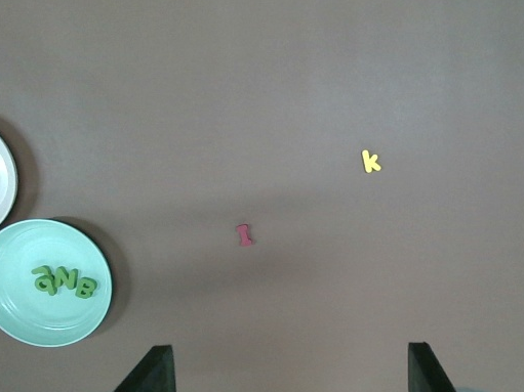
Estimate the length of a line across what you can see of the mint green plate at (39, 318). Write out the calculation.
True span ≈ 19.6 cm
Opposite edges: (49, 220), (49, 346)
Apparent span = 346 − 220 = 126 px
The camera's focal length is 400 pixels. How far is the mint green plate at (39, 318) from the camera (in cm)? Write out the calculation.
Depth = focal length × true span / apparent span = 400 × 19.6 / 126 = 62.2 cm
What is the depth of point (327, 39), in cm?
56.5
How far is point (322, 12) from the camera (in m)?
0.559
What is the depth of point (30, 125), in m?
0.579
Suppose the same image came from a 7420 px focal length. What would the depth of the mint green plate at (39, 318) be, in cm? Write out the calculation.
Depth = focal length × true span / apparent span = 7420 × 19.6 / 126 = 1154.2 cm
